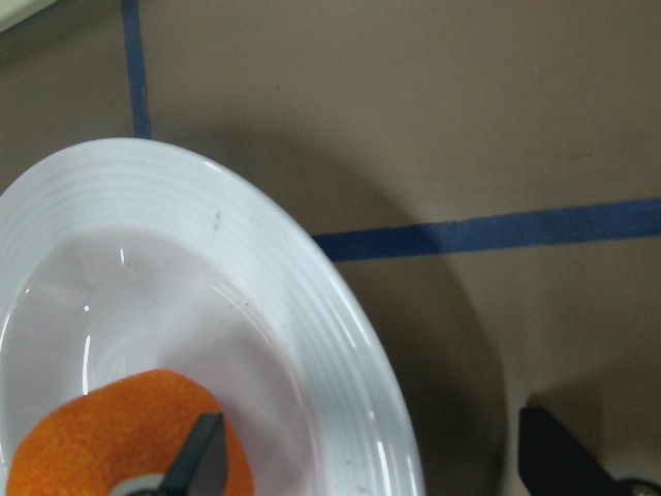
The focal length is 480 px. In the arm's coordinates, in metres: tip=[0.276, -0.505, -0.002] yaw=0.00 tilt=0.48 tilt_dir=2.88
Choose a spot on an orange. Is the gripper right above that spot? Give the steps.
Orange: pixel (125, 431)
Where the gripper would land: (367, 421)
Offset right in the image ~ -0.053 m
Offset up in the image ~ 0.006 m (measured parallel to the ground, though from here the point appears below the landing spot)
Image right, in the arm's axes = (cos(yaw), sin(yaw)) = (cos(0.00), sin(0.00)) = (1.000, 0.000)
Image up, in the arm's axes = (-sin(yaw), cos(yaw)) = (0.000, 1.000)
Move = offset right * image right + offset up * image up = -0.053 * (1.000, 0.000) + 0.006 * (0.000, 1.000) = (-0.053, 0.006) m
Goal = tip + move = (0.276, -0.505) + (-0.053, 0.006) = (0.223, -0.499) m
Distance to move = sqrt((-0.053)**2 + 0.006**2) = 0.053 m
Lined up (within 0.02 m)? 0.053 >= 0.02, so no
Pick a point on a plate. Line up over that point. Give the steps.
Plate: pixel (146, 258)
Where the gripper would land: (367, 421)
Offset right in the image ~ -0.079 m
Offset up in the image ~ 0.055 m
Image right, in the arm's axes = (cos(yaw), sin(yaw)) = (cos(0.00), sin(0.00)) = (1.000, 0.000)
Image up, in the arm's axes = (-sin(yaw), cos(yaw)) = (0.000, 1.000)
Move = offset right * image right + offset up * image up = -0.079 * (1.000, 0.000) + 0.055 * (0.000, 1.000) = (-0.079, 0.055) m
Goal = tip + move = (0.276, -0.505) + (-0.079, 0.055) = (0.197, -0.450) m
Distance to move = sqrt((-0.079)**2 + 0.055**2) = 0.096 m
Lined up before the move (within 0.02 m)? 0.096 >= 0.02, so no
